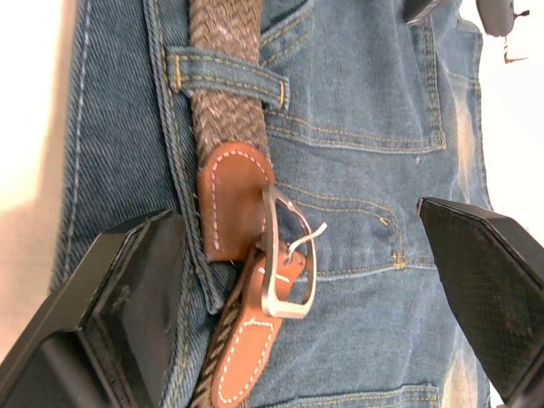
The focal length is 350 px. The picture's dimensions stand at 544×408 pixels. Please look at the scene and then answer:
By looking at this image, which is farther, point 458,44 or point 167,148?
point 458,44

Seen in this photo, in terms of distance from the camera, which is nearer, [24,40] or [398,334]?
[24,40]

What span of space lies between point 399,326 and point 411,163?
0.365 ft

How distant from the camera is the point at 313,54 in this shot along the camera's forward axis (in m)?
0.170

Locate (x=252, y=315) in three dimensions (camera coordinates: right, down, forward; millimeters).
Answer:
(-6, 35, 108)

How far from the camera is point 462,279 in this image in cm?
8.1

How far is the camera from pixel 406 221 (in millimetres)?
225

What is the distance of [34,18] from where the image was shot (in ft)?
0.293

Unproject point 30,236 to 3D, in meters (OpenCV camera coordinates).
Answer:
(-0.060, 0.008, 0.085)

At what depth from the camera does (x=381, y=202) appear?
0.678 feet

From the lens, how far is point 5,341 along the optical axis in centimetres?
8.1

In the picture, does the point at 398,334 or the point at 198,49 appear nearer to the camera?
the point at 198,49

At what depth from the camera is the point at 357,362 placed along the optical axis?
0.179 metres

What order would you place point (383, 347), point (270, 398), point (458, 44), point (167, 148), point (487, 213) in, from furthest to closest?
point (458, 44) > point (383, 347) > point (270, 398) > point (167, 148) > point (487, 213)

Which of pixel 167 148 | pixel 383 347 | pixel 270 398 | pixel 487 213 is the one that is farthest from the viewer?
pixel 383 347

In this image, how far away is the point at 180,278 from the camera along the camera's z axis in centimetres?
9.5

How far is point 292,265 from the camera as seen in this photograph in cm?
11.7

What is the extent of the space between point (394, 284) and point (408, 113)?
0.122 m

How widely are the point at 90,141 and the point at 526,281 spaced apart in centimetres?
10.4

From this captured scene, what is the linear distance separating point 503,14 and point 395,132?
41.5 cm

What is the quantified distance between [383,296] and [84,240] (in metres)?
0.165

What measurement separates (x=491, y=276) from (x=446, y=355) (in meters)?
0.232

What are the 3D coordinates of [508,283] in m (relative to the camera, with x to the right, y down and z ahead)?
(0.045, 0.015, 0.065)
